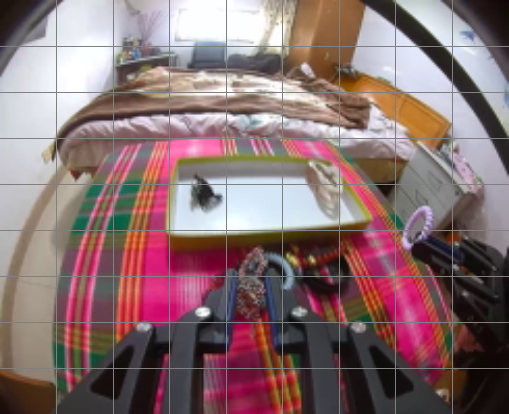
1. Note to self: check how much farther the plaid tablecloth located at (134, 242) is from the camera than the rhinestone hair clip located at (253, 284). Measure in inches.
3.3
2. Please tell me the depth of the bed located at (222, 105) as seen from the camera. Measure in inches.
27.6
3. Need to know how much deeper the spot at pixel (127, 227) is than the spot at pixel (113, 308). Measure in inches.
2.7
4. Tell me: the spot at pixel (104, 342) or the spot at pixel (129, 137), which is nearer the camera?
spot at pixel (104, 342)
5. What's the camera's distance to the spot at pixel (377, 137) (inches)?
31.8
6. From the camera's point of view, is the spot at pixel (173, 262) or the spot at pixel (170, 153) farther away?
spot at pixel (170, 153)
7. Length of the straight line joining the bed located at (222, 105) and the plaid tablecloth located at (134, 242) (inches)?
27.8
